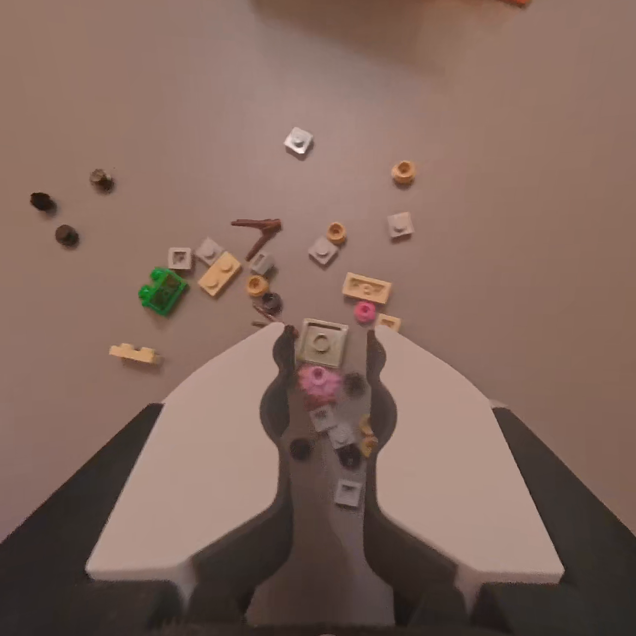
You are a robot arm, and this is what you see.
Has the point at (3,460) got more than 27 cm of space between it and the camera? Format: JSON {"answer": false}
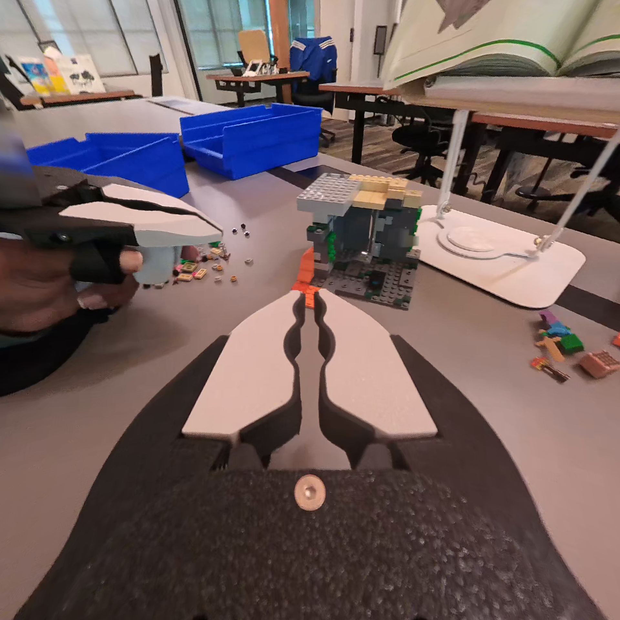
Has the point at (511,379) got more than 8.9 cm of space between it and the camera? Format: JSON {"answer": true}
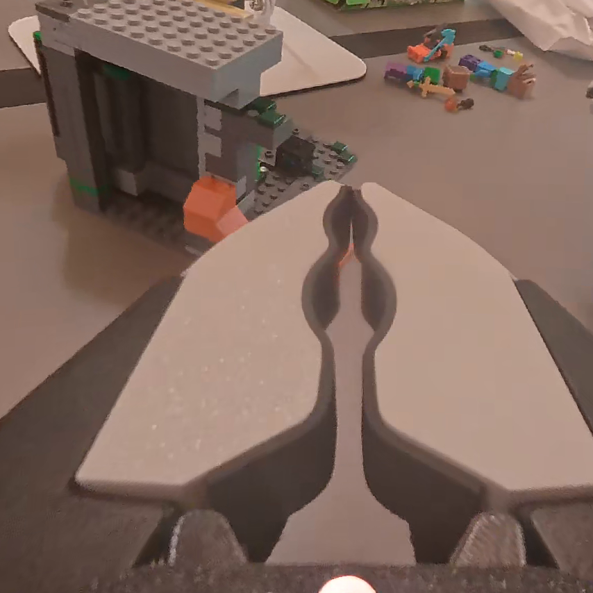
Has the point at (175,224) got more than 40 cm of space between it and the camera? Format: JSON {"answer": false}
